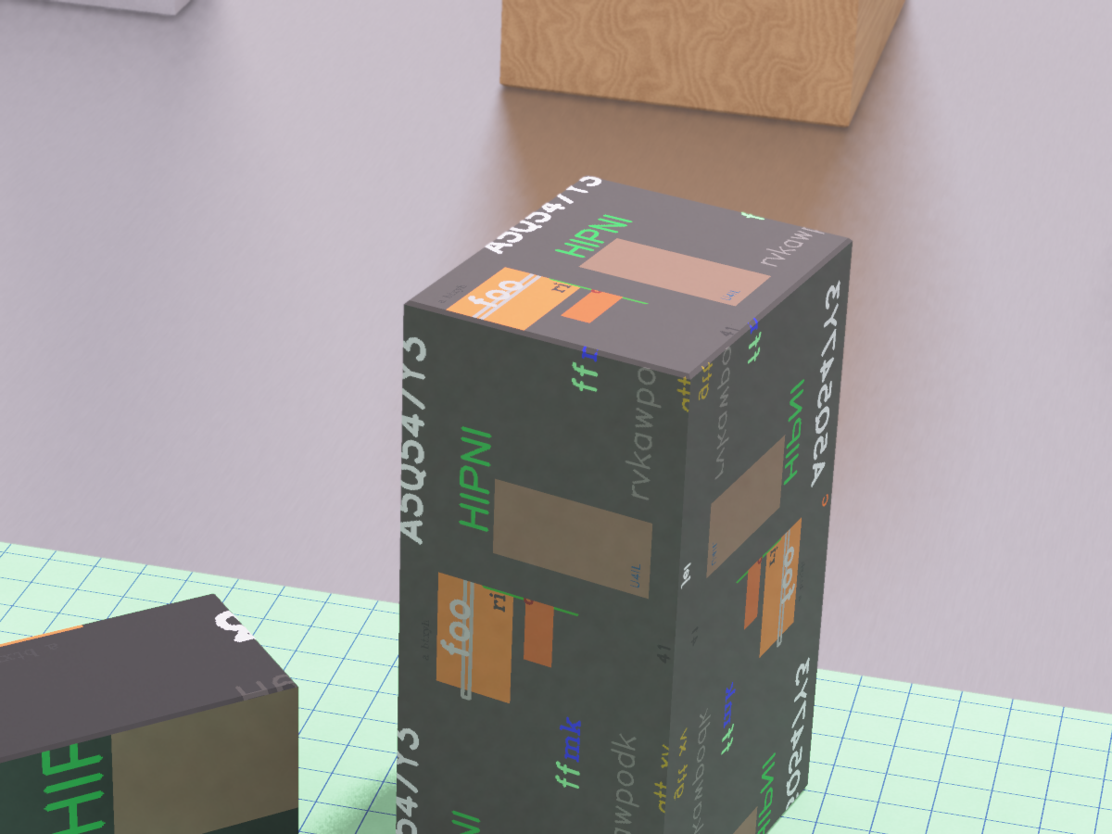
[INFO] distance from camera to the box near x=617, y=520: 0.7 meters
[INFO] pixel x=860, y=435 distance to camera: 2.8 meters
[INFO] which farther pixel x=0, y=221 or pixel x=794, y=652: Pixel x=0, y=221
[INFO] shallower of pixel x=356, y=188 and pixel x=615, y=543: Pixel x=615, y=543
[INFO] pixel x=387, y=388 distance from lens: 2.9 meters
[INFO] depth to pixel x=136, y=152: 3.4 meters
